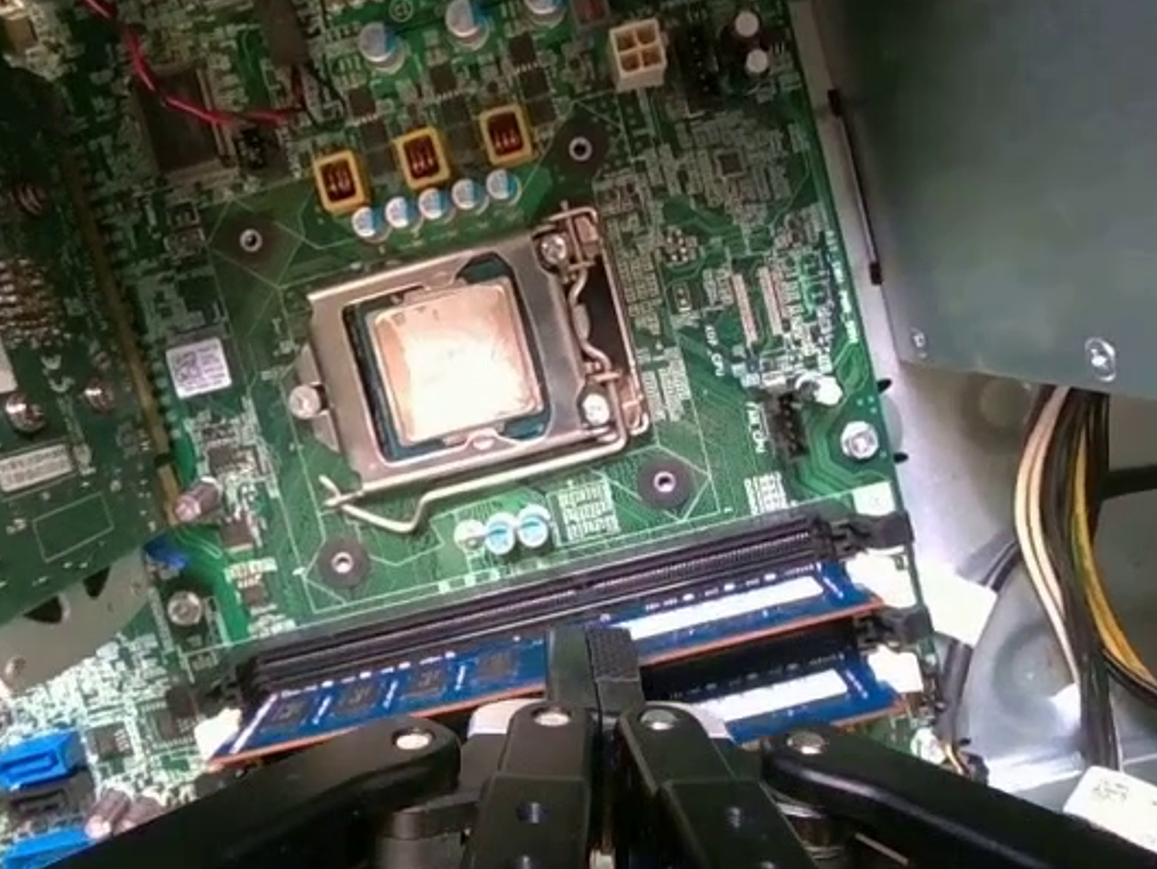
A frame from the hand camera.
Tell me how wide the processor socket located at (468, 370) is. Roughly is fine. Approx. 5 cm
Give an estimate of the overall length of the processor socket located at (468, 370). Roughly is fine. Approx. 7 cm
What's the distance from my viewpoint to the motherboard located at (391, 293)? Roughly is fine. Approx. 19 cm
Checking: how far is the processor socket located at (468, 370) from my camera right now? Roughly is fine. Approx. 19 cm
